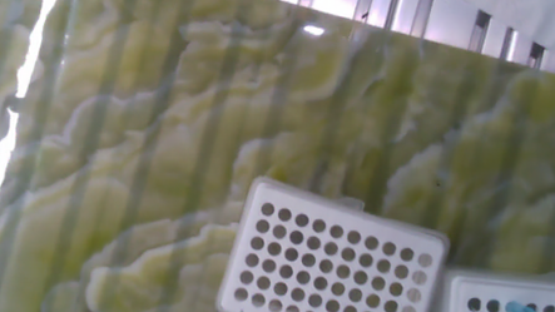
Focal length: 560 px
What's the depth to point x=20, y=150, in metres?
It's 0.390 m away.

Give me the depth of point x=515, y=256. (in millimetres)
Roughly 379 mm from the viewpoint.

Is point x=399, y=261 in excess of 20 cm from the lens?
Yes.

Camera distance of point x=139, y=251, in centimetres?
Close to 38.4 cm.

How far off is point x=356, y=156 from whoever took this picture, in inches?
It's 15.2 in away.

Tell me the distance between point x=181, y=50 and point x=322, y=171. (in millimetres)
Somewhere around 128 mm.

